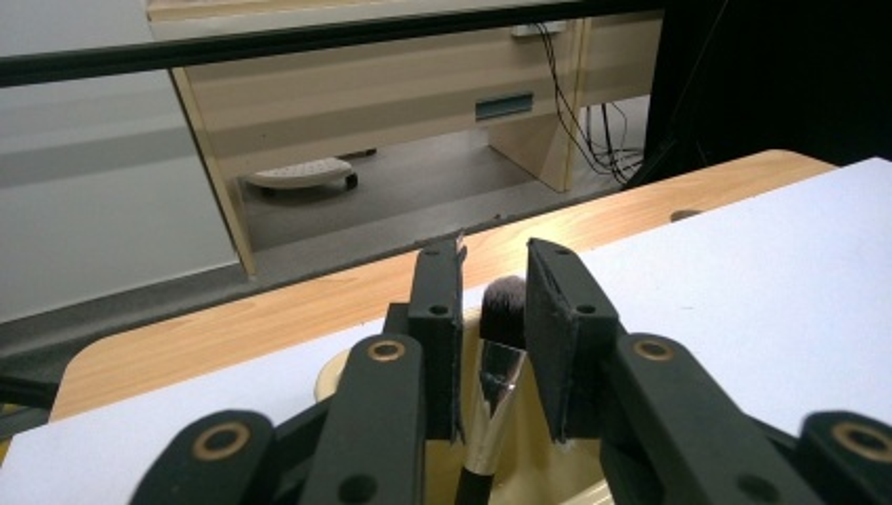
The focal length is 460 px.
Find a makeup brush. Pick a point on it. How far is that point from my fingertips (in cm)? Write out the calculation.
Where the fingertips would meet: at (485, 282), depth: about 11.4 cm
Makeup brush: at (503, 348), depth: about 15.7 cm
Forward = object depth - fingertip depth = 15.7 - 11.4 = 4.3 cm
Right of the fingertips: about 1.0 cm
Down from the fingertips: about 2.5 cm
Total distance = sqrt(forward^2 + right^2 + down^2) = sqrt(4.3^2 + 1.0^2 + 2.5^2) = 5.1 cm
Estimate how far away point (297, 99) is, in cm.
119.8
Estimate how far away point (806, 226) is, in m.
0.403
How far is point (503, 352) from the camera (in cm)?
15.7
